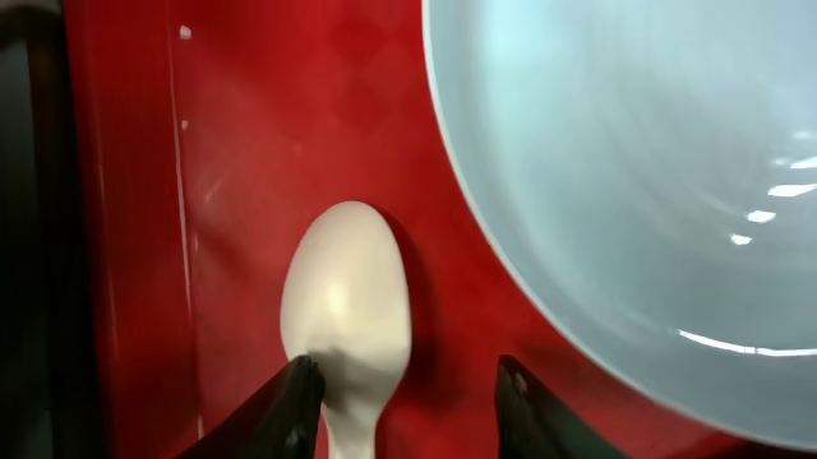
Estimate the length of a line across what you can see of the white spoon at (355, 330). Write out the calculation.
Real size ≈ 3.3 cm
Endpoints: (281, 330), (411, 330)
Size in pixels = 411 - 281 = 130 px
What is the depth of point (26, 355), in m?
0.087
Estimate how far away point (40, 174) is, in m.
0.088
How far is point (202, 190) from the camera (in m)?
0.106
